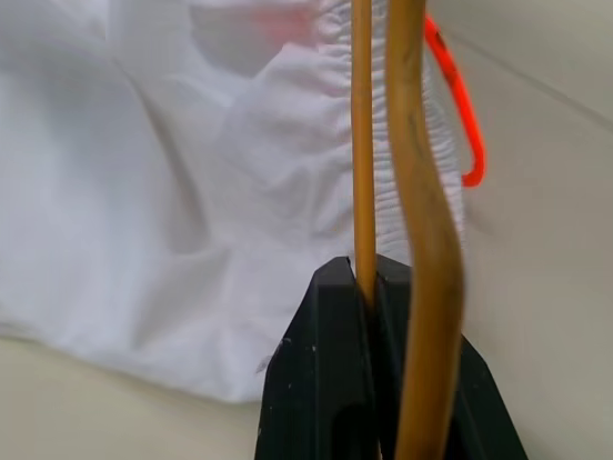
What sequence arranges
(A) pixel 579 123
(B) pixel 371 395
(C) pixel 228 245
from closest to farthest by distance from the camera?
(B) pixel 371 395 → (C) pixel 228 245 → (A) pixel 579 123

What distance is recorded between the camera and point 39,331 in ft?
0.486

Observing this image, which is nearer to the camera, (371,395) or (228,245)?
(371,395)

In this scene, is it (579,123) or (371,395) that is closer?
(371,395)

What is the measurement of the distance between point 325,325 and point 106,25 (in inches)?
7.53

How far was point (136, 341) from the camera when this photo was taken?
138 millimetres

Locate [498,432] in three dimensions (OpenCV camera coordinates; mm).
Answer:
(25, 27, 57)

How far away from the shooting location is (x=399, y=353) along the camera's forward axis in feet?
0.211

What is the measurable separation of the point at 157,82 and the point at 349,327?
0.155 meters

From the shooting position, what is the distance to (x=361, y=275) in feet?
0.254

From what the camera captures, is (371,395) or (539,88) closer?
(371,395)

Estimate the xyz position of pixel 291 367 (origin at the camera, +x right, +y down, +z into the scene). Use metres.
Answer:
(-0.002, 0.020, 0.063)

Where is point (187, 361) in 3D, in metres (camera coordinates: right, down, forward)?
(-0.036, 0.040, 0.134)

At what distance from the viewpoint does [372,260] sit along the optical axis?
78mm

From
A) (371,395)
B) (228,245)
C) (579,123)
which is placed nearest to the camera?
(371,395)

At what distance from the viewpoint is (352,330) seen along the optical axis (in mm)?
65

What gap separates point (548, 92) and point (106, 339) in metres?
0.235

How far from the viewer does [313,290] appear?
0.072m

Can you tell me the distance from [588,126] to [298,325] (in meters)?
0.213

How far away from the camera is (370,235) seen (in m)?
0.081

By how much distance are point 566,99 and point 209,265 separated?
201 mm

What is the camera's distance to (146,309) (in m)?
0.139
